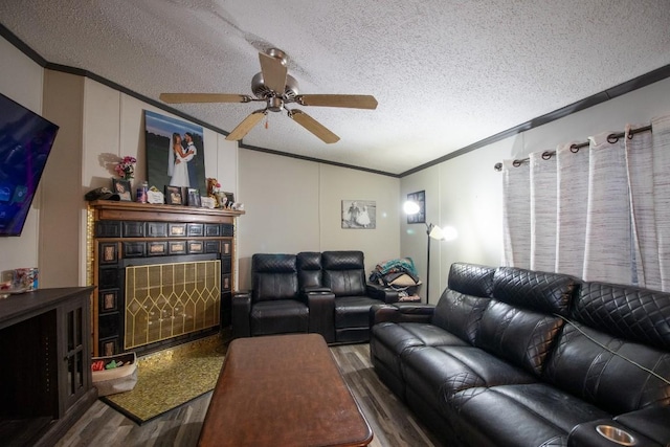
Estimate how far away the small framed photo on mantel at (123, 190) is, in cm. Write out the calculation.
Opposite edges: (122, 178), (122, 200)
True size ≈ 19.6 cm
Size in the image = 200 - 178 = 22 px
Focal length ≈ 270 px
Depth = focal length × true size / size in the image = 270 × 19.6 / 22 = 240.5 cm
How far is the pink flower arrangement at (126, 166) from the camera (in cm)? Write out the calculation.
Opposite edges: (126, 155), (126, 180)
True size ≈ 22.2 cm
Size in the image = 180 - 155 = 25 px
Depth = focal length × true size / size in the image = 270 × 22.2 / 25 = 239.8 cm
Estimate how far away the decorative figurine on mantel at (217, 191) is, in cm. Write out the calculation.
Opposite edges: (208, 178), (225, 208)
True size ≈ 41.1 cm
Size in the image = √((225 - 208)² + (208 - 178)²) = 34 px
Depth = focal length × true size / size in the image = 270 × 41.1 / 34 = 326.4 cm
